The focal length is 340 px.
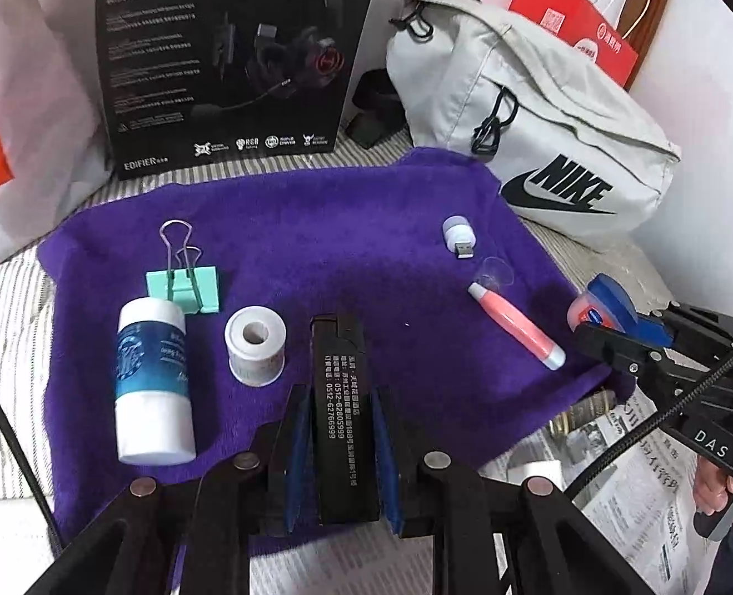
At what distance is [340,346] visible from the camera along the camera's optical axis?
0.13 meters

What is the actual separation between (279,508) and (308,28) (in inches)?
11.49

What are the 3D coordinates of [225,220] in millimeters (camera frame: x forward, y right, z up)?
(211, -94, 52)

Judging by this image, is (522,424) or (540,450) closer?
(522,424)

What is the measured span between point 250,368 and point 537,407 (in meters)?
0.15

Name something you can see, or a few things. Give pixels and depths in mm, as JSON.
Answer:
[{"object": "black headphone box", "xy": [239, 45], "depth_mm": 191}, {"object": "black lighter", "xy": [342, 400], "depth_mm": 116}, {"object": "Nike bag", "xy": [528, 128], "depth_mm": 252}, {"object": "small white USB light", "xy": [458, 233], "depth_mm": 251}, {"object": "purple towel", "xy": [345, 233], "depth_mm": 244}, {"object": "white-and-blue bottle", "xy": [154, 378], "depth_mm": 120}]

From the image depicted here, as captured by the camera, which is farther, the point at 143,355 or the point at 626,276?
the point at 626,276

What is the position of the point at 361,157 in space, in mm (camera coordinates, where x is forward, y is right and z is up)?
(329, -3, 143)

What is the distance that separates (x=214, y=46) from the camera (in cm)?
18.2

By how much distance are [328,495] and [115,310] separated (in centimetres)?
15.8

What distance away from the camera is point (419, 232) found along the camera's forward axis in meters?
0.27

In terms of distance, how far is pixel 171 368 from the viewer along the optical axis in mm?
129

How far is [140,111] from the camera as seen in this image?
193 mm

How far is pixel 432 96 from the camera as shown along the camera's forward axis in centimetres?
27.5

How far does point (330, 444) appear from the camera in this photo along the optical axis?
106mm

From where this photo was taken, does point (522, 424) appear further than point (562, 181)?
No

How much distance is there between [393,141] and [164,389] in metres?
0.35

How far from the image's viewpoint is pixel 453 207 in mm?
285
